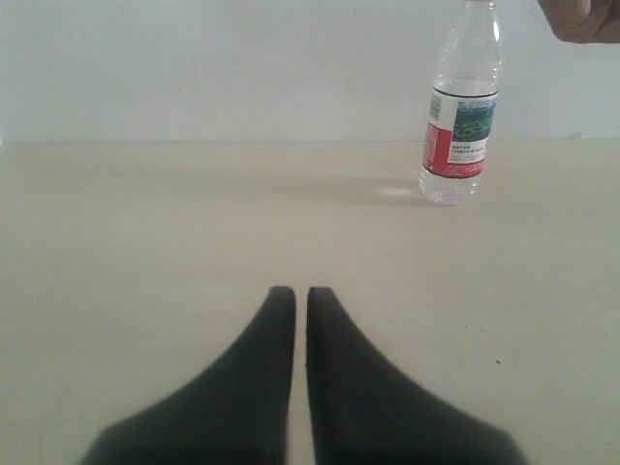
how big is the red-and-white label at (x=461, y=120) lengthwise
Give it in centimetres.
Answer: 8.5 centimeters
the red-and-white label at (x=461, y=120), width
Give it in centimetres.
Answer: 6.1 centimeters
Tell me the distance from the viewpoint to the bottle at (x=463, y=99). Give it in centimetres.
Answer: 46.6 centimeters
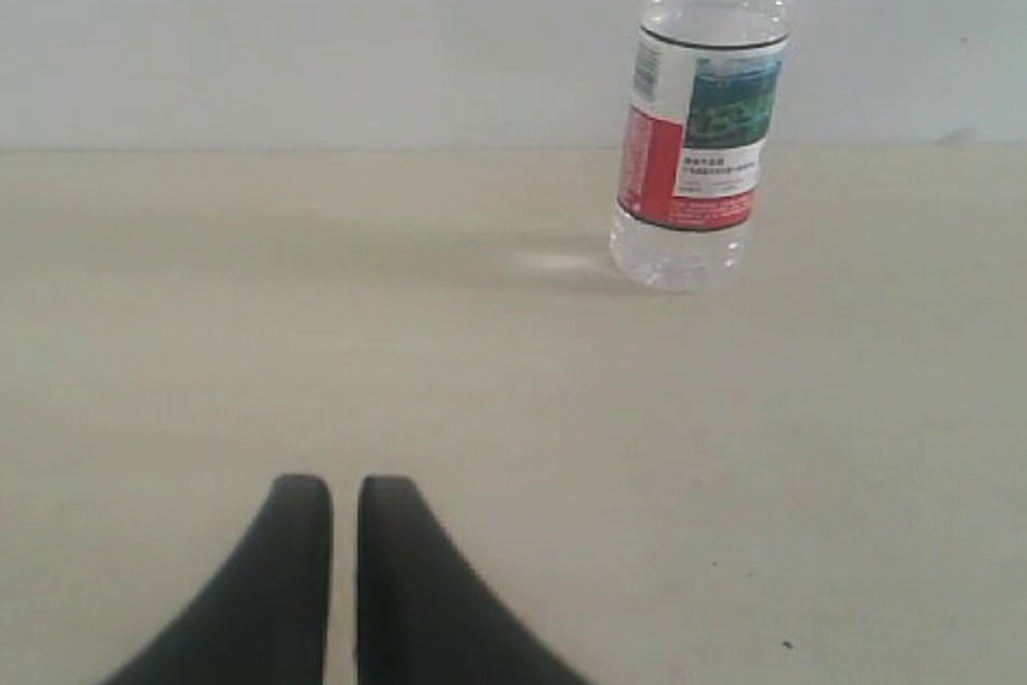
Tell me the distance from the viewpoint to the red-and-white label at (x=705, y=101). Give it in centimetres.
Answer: 47.6 centimeters
